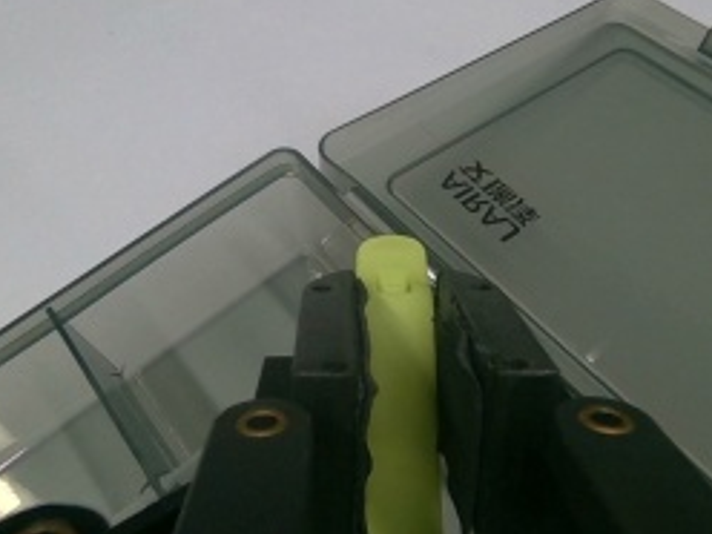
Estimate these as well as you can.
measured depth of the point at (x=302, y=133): 8.1 inches
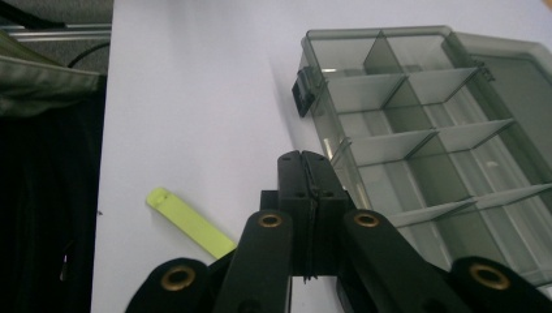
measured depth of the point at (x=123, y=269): 6.4 inches
